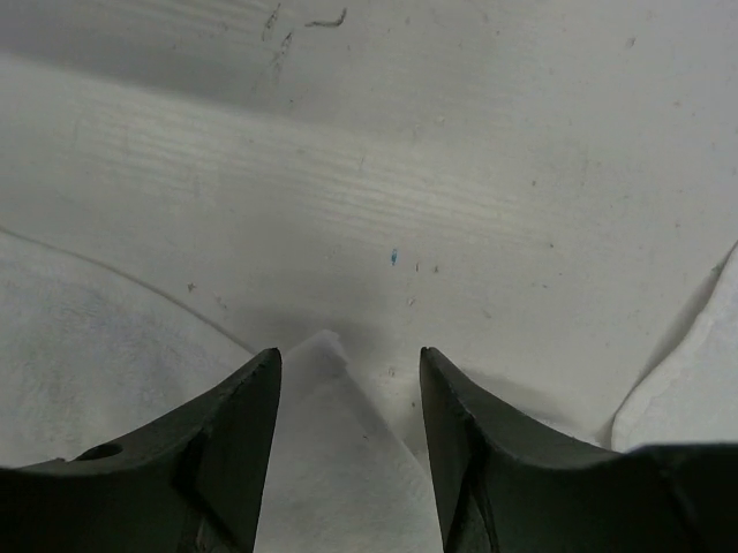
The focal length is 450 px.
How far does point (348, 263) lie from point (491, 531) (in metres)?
0.12

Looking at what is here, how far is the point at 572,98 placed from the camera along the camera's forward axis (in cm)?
18.4

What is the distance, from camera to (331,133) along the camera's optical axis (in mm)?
168

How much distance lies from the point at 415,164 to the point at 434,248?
0.112ft

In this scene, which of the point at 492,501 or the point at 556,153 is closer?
the point at 492,501

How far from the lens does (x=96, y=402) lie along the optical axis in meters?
0.16

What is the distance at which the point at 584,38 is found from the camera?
0.18 meters

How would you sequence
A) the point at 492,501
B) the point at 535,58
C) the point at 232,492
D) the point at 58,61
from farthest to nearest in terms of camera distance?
the point at 535,58
the point at 58,61
the point at 232,492
the point at 492,501

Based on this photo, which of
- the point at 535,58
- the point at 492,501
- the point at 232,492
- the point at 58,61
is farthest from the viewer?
the point at 535,58

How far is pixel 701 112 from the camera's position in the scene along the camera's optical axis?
19.7cm

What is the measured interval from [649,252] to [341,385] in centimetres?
15.0

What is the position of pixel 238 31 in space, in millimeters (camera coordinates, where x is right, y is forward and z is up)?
(-49, 156, 87)

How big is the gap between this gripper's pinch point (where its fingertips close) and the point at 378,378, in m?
0.04

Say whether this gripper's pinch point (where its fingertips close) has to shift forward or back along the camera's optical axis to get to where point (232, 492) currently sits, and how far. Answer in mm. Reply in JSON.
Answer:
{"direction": "back", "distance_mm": 56}

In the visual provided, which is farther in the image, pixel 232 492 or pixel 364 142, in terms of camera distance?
pixel 364 142

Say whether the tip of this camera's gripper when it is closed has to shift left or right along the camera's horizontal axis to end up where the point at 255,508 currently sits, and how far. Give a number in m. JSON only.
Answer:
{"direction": "left", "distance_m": 0.022}

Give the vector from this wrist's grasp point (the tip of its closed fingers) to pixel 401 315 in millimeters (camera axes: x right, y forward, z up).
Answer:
(18, 35, 10)

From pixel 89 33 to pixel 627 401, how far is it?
26.4cm

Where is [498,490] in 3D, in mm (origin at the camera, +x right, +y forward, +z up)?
(17, 62, -29)

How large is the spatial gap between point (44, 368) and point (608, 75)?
0.25 m

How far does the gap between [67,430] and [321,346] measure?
9.8 cm

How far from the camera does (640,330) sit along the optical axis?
0.680 feet

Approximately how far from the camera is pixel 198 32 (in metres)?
0.15

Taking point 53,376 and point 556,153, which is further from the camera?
point 556,153

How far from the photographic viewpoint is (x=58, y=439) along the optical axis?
0.537ft

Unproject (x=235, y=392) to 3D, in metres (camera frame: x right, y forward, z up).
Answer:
(-0.032, 0.103, -0.026)

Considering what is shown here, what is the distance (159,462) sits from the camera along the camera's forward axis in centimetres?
6.3
